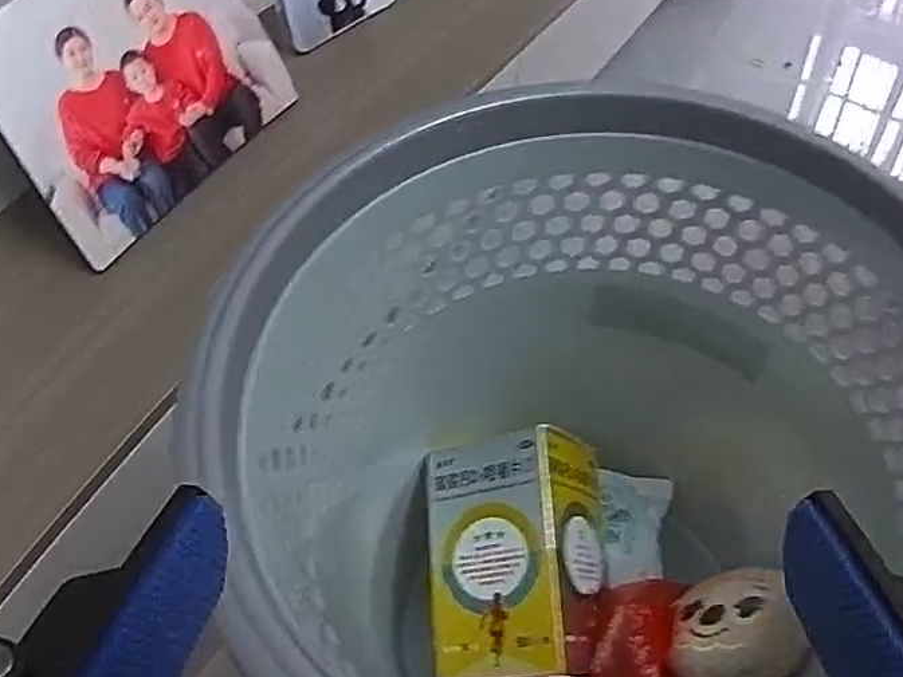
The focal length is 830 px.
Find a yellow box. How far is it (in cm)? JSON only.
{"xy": [517, 504], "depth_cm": 36.4}
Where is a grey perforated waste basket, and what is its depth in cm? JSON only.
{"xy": [680, 280], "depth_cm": 35.5}
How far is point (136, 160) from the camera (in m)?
0.688
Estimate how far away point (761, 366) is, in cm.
35.8
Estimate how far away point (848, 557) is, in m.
0.093
